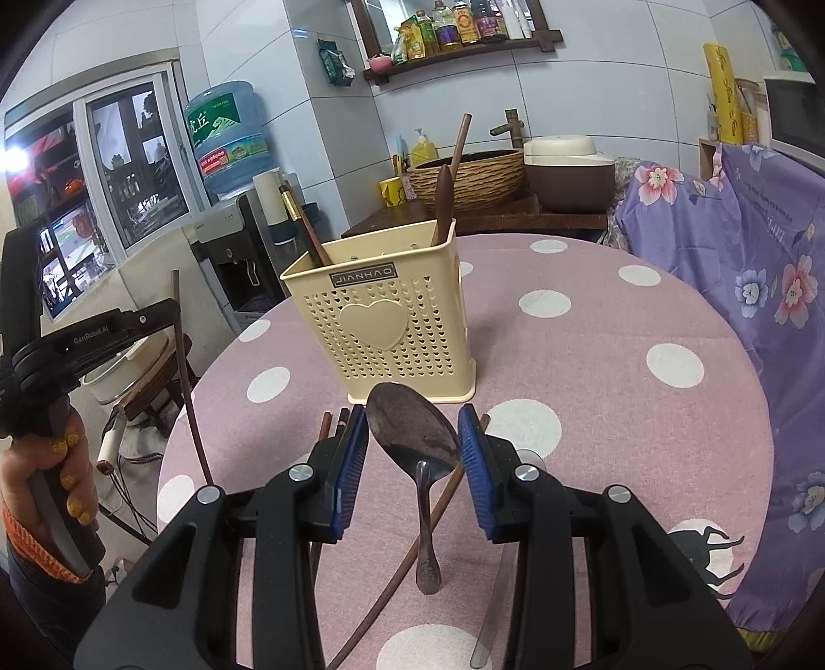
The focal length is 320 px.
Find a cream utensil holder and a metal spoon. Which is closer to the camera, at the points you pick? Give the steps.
Cream utensil holder: pixel (385, 310), depth ≈ 24.3 cm
Metal spoon: pixel (416, 436), depth ≈ 11.5 cm
Comparison: 11.5 < 24.3
Closer to the camera: metal spoon
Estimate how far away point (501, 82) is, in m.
0.85
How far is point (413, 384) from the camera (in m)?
0.29
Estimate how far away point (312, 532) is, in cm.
6.4
